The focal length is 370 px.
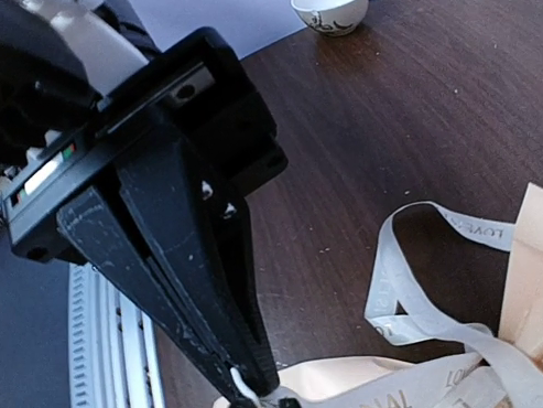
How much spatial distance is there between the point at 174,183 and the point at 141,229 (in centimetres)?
1.6

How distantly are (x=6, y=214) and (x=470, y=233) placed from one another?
32.6 centimetres

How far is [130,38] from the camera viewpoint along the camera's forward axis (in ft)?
0.455

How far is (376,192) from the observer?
35.4 centimetres

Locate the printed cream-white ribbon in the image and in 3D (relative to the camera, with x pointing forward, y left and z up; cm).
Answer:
(419, 404), at (13.9, -6.6, -8.7)

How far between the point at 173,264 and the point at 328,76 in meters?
0.435

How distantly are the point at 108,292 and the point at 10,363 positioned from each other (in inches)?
8.34

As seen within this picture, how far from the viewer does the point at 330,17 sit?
0.471m

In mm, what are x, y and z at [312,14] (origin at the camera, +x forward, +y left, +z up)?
(477, -58, 264)

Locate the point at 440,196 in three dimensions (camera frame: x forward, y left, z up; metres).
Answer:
(0.324, -0.157, 0.007)

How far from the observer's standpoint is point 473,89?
0.375 metres

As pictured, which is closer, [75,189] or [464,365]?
[75,189]

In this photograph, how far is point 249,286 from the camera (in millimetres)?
124

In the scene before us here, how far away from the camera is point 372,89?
432 mm

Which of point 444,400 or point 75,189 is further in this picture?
point 444,400

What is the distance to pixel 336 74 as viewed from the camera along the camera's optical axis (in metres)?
0.474

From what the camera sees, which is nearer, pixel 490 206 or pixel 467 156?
pixel 490 206

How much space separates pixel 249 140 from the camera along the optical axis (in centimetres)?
13.9
